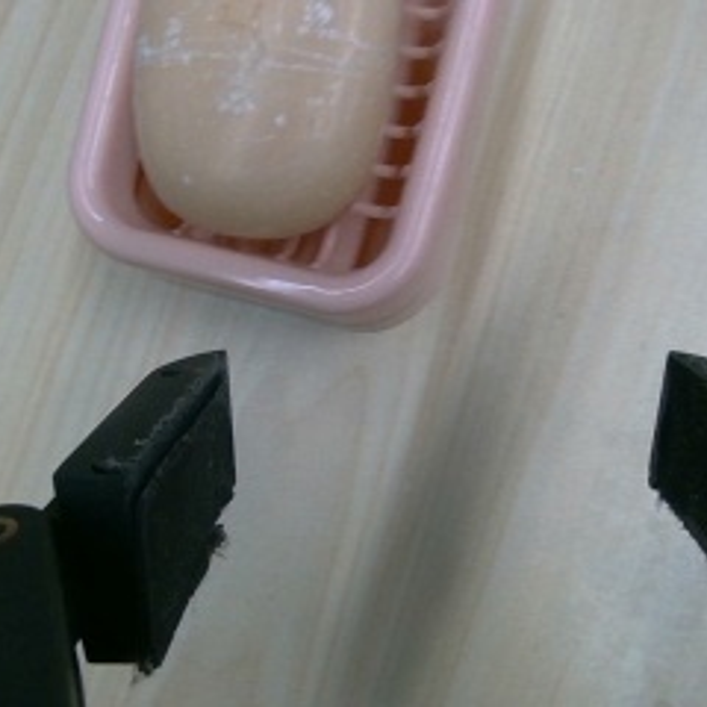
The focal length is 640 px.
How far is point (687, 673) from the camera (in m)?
0.15
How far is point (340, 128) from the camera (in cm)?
12.9
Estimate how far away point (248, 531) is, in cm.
16.9
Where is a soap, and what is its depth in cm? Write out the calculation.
Pixel: (260, 72)
Edge pixels: (136, 119), (387, 119)
Size in pixels = 387 − 136 = 251 px
Actual size ≈ 5.3 cm
Depth = focal length × actual size ÷ size in pixels = 640 × 5.3 ÷ 251 = 13.5 cm
